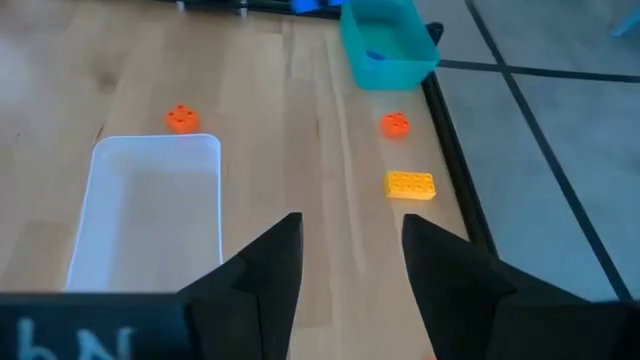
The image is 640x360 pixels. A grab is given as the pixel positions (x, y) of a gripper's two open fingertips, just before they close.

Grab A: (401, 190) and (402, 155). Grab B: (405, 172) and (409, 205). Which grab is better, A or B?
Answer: B

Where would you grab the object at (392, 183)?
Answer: [[402, 169], [410, 207]]

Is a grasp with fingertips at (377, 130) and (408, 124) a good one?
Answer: Yes

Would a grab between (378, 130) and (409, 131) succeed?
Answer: Yes

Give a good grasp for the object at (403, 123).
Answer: [[381, 109], [404, 146]]

